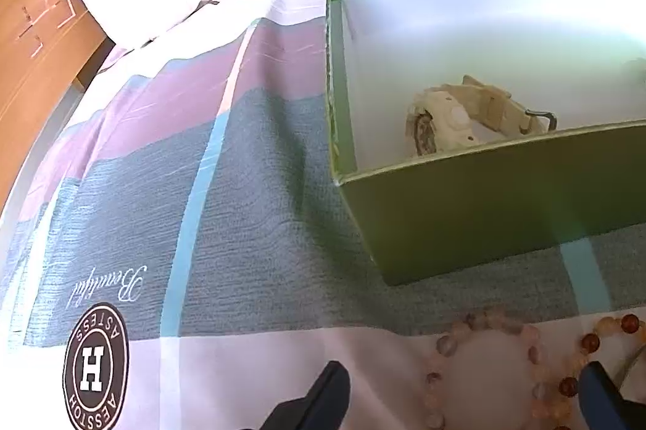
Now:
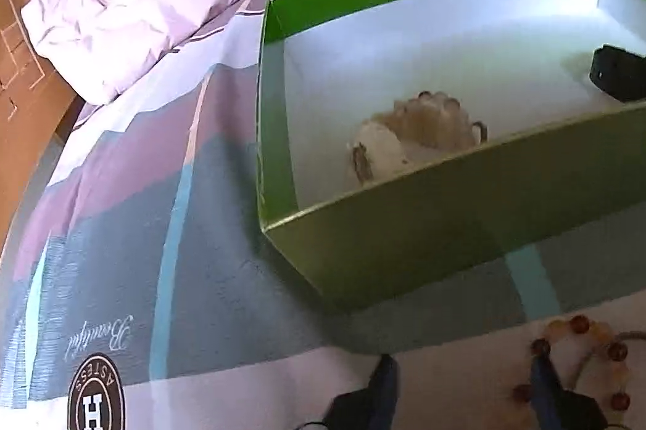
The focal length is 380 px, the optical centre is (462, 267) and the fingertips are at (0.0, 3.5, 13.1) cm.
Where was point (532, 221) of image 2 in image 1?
[587, 215]
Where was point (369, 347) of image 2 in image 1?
[411, 324]
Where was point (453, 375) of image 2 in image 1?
[500, 361]
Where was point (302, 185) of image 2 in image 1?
[360, 146]
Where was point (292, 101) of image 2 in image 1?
[349, 62]
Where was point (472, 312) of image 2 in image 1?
[524, 298]
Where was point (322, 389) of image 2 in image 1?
[354, 365]
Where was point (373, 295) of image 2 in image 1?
[424, 269]
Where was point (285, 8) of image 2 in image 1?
out of view
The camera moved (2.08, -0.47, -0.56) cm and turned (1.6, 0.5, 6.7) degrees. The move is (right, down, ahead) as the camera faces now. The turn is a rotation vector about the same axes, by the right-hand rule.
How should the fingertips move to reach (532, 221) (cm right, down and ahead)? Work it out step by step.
In image 1: (587, 215)
Lens distortion: too large to triangulate
Depth by eye ≈ 14.8 cm
Right of the camera = (x − centre x) × depth / focal length = (532 − 462) × 14.8 / 380 = 2.7 cm
Down from the camera = (y − centre y) × depth / focal length = (221 − 267) × 14.8 / 380 = -1.8 cm
From the fingertips = (right, down, depth) − fingertips = (2.7, -1.8, 14.8) − (0.0, 3.5, 13.1) = (2.7, -5.3, 1.7) cm
Would closing now pinch that exact spot? no
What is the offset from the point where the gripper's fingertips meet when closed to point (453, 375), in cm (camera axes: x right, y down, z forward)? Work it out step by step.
In image 1: (500, 361)
Lens distortion: small
Corrected for the turn = (500, 361) rotated by (-1.6, -0.5, -6.7) degrees = (508, 367)
Shift in x = 508 − 453 = 55 px
Pixels from centre = 508 − 462 = 46 px
Depth = (focal length × move right − pixels from centre × move ahead) / shift = (380 × 2.08 − 46 × (-0.56)) / 55 = (790.4 − (-25.76)) / 55 = 816.16 / 55 = 14.8 cm
Right of the camera = (x − centre x) × depth / focal length = (453 − 462) × 14.8 / 380 = -0.4 cm
Down from the camera = (y − centre y) × depth / focal length = (375 − 267) × 14.8 / 380 = 4.2 cm
From the fingertips = (right, down, depth) − fingertips = (-0.4, 4.2, 14.8) − (0.0, 3.5, 13.1) = (-0.4, 0.7, 1.7) cm
Would closing now pinch that exact spot? maybe
